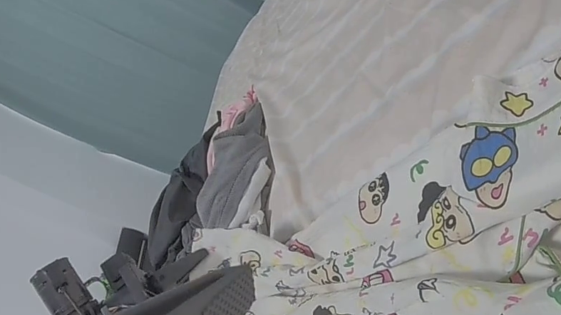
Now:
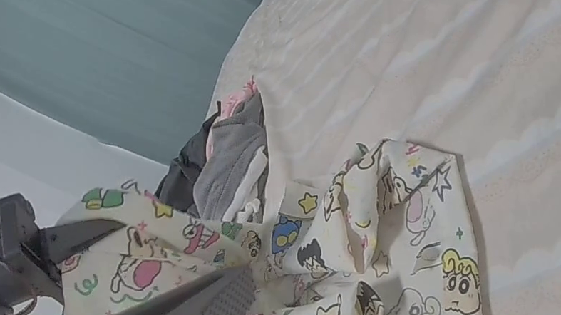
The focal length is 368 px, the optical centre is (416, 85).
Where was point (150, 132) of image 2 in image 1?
[147, 139]
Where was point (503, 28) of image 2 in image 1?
[509, 43]
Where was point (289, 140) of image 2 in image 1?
[292, 152]
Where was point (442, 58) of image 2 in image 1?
[448, 72]
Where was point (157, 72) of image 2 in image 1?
[154, 80]
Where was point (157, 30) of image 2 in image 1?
[154, 38]
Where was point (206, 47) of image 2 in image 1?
[203, 55]
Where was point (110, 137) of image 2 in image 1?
[108, 146]
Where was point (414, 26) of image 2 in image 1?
[418, 38]
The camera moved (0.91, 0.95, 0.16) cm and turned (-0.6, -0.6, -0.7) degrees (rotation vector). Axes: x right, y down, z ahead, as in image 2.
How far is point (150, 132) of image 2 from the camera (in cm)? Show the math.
Match in image 1: (147, 139)
Lens distortion: too large to triangulate
Depth by eye ≈ 204.8 cm
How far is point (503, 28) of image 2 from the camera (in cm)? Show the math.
Match in image 1: (509, 43)
Lens distortion: small
Corrected for the turn = (509, 43) rotated by (0.6, 0.6, 0.7) degrees = (514, 40)
Disparity in y = 40 − 28 = 12 px
Pixels from centre = 40 − 85 = -45 px
Depth = (focal length × move down − pixels from centre × move ahead) ÷ disparity = (368 × 0.95 − (-45) × 0.16) ÷ 12 = (349.6 − (-7.2)) ÷ 12 = 356.8 ÷ 12 = 29.7 cm
